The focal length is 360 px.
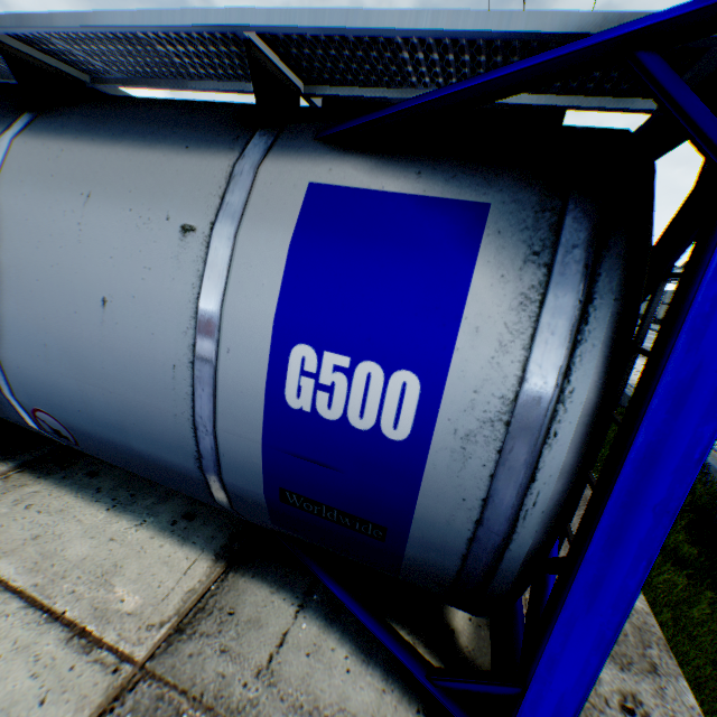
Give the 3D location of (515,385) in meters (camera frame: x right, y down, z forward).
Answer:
(0.56, 0.10, 1.28)

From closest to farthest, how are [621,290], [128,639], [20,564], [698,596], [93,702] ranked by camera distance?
[621,290] → [93,702] → [128,639] → [20,564] → [698,596]

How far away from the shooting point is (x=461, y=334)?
4.34 ft

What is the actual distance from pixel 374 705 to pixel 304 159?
2.66 meters

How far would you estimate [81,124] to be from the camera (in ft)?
6.59

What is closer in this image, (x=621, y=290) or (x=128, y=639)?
(x=621, y=290)

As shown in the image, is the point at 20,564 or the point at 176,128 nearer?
the point at 176,128

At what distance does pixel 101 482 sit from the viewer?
297cm

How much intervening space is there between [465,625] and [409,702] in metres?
0.62

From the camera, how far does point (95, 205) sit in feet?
5.94

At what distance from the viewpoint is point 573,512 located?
79.4 inches

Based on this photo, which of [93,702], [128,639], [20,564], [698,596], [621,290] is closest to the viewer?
[621,290]

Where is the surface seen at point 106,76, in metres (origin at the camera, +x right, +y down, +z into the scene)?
(-1.63, -1.83, 2.33)

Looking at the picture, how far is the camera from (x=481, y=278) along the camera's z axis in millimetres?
1302

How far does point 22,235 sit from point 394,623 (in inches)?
122

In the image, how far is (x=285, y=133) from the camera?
1.69m

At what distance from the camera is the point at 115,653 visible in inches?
72.5

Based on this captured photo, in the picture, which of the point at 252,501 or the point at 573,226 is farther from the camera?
the point at 252,501

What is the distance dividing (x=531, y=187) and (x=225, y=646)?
2.67m

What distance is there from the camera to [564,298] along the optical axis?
4.03 feet

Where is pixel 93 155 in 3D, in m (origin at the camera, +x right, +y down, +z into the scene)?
(-1.39, -1.06, 1.88)

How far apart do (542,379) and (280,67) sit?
6.16 feet

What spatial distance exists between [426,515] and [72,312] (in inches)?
81.2
